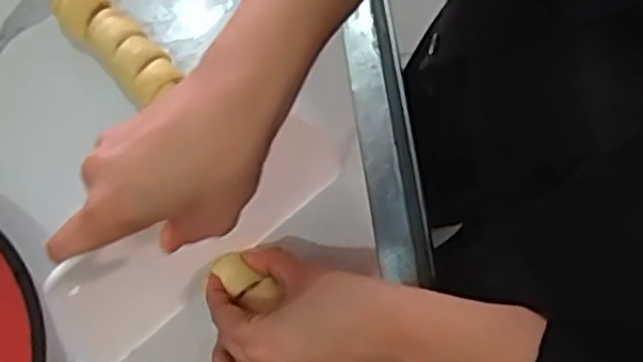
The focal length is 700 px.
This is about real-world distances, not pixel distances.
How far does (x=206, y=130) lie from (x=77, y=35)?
0.205m

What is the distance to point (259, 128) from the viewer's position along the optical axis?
30.5 centimetres

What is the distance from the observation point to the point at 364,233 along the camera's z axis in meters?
0.449

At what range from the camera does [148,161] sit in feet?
0.991

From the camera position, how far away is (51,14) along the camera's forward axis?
476 mm

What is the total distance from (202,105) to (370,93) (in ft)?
1.365

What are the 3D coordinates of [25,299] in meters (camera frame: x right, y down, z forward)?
(-0.177, 0.071, 0.413)

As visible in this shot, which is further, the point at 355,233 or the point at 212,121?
the point at 355,233

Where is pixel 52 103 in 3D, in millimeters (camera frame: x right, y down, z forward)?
(-184, -52, 481)

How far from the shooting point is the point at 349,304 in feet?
1.231

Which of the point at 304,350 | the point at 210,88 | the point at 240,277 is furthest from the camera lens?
the point at 240,277

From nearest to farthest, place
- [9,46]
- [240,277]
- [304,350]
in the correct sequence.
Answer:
[304,350] → [240,277] → [9,46]

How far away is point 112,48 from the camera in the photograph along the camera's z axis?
1.475ft

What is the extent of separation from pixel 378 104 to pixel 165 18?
0.272 metres

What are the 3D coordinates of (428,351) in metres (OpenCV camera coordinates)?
(0.056, 0.090, 0.365)

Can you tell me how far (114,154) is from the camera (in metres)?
0.310

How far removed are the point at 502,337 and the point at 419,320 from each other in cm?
4.4

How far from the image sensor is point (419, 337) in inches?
14.41

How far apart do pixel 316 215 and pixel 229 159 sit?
6.05 inches

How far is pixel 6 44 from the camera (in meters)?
0.473

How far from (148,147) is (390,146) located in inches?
15.86

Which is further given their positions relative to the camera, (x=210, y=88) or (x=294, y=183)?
(x=294, y=183)

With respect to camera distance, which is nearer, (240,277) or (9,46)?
(240,277)
